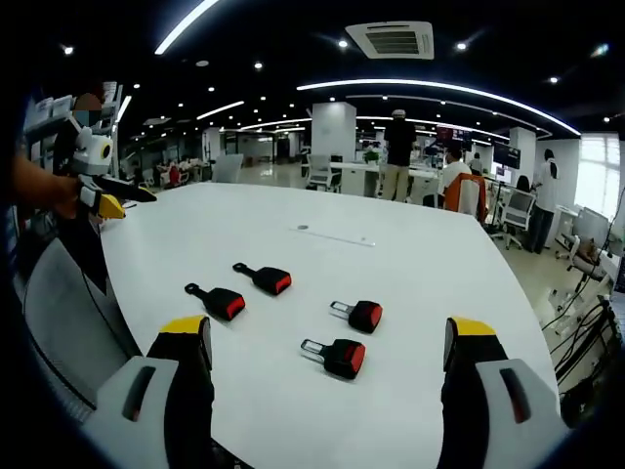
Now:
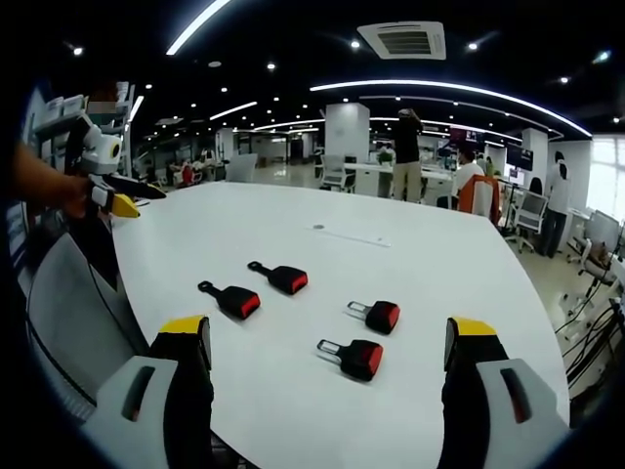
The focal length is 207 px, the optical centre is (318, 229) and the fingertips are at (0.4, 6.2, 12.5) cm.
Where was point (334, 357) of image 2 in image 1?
[318, 356]
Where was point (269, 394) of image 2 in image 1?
[257, 393]
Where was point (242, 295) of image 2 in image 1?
[227, 297]
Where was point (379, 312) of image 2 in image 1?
[361, 311]
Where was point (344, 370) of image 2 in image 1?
[327, 369]
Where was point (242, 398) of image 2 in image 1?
[234, 399]
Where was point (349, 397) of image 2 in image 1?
[335, 396]
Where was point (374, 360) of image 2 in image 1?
[356, 358]
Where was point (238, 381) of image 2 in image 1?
[229, 382]
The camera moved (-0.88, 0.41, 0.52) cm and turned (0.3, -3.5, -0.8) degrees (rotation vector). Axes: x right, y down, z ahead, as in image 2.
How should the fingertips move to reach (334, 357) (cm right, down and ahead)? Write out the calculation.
Match in image 1: (318, 356)
Lens distortion: too large to triangulate
Depth by eye ~ 25.1 cm
Right of the camera ~ 2.2 cm
Down from the camera ~ 18.0 cm
From the fingertips = (right, down, depth) - fingertips = (2.2, 18.0, 25.1) - (0.4, 6.2, 12.5) = (1.8, 11.8, 12.6) cm
Between the fingers? no
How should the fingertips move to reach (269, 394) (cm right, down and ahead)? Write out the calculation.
Match in image 1: (257, 393)
Lens distortion: too large to triangulate
Depth by eye ~ 19.0 cm
Right of the camera ~ -6.1 cm
Down from the camera ~ 20.5 cm
From the fingertips = (right, down, depth) - fingertips = (-6.1, 20.5, 19.0) - (0.4, 6.2, 12.5) = (-6.5, 14.3, 6.5) cm
Between the fingers? no
